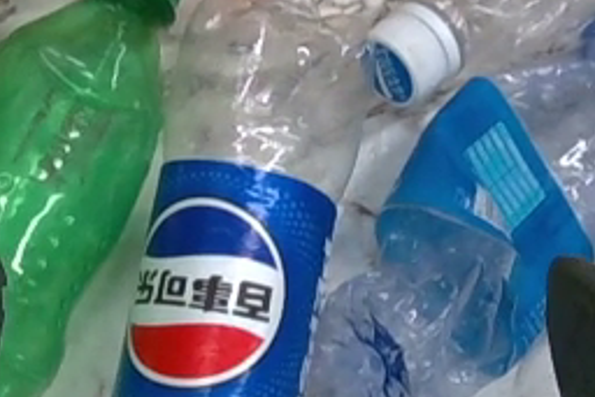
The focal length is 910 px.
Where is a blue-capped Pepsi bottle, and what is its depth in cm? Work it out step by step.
Position in the image: (268, 98)
Edge pixels: (129, 334), (302, 369)
Size in the image = √((302 − 129)² + (369 − 334)²) = 177 px
Actual size ≈ 5.0 cm
Distance = focal length × actual size / size in the image = 910 × 5.0 / 177 = 25.7 cm
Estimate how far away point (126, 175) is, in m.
0.264
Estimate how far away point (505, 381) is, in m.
0.330
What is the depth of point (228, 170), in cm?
26.3
